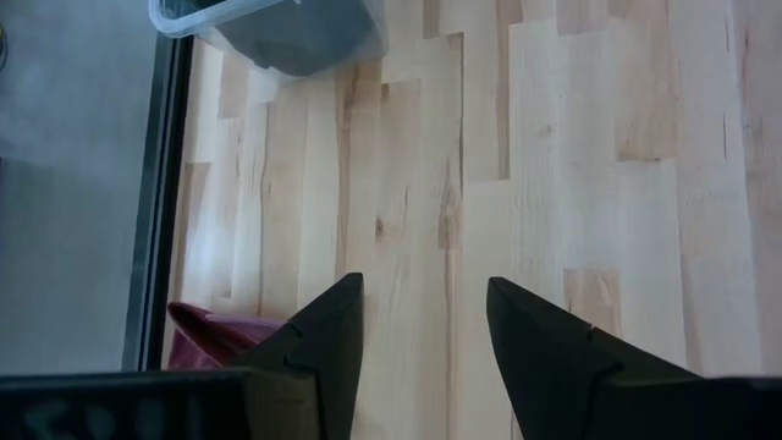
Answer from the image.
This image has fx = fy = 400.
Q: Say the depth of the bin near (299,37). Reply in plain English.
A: Maybe 0.377 meters.
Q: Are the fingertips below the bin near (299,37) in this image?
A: Yes.
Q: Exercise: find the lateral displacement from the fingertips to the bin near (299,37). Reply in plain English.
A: 0.102 meters left or so.
